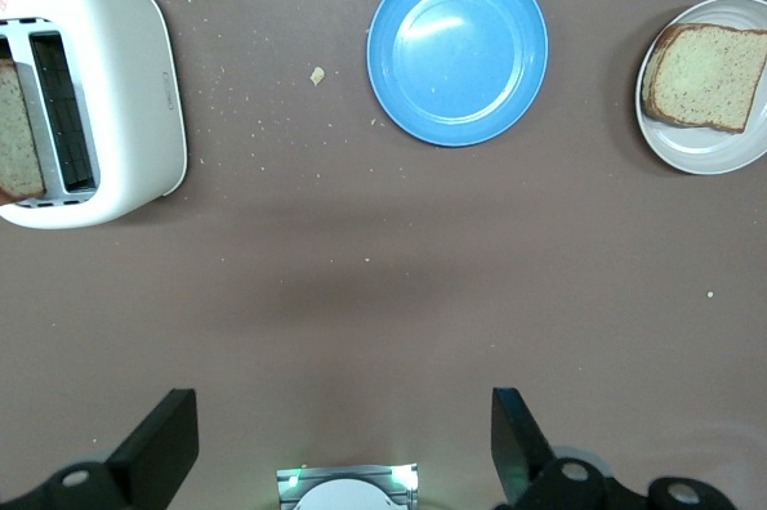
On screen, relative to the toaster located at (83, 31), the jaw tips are lower.
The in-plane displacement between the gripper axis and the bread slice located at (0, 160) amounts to 10.7 in left and 3.2 in up.
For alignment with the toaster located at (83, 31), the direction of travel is left.
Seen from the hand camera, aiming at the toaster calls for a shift up.
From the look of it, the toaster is 15.4 in from the camera.
